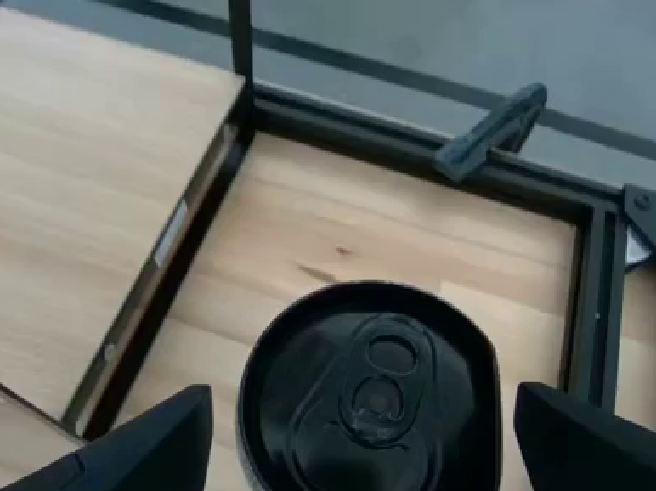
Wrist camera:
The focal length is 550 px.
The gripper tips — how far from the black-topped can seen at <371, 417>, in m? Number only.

0.004

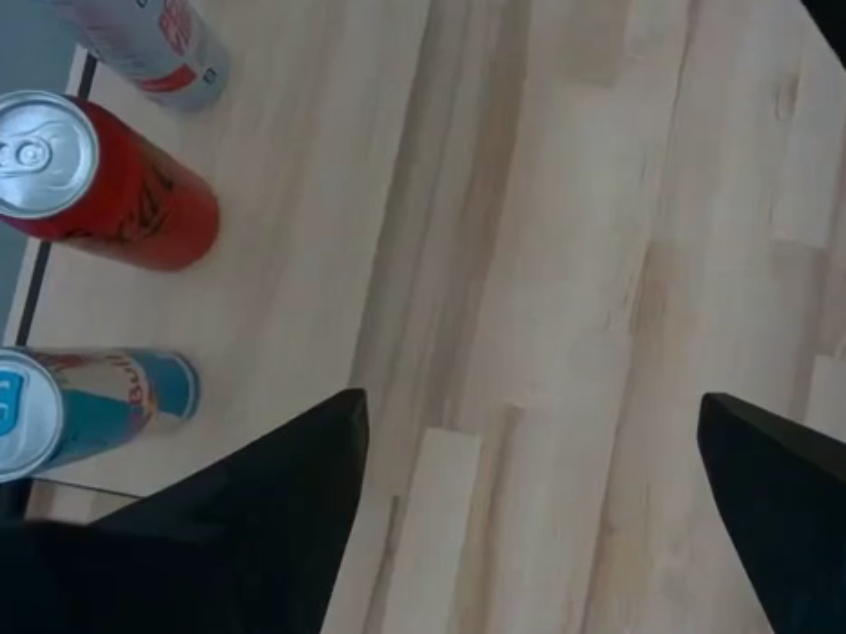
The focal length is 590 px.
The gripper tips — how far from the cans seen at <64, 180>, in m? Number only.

0.245

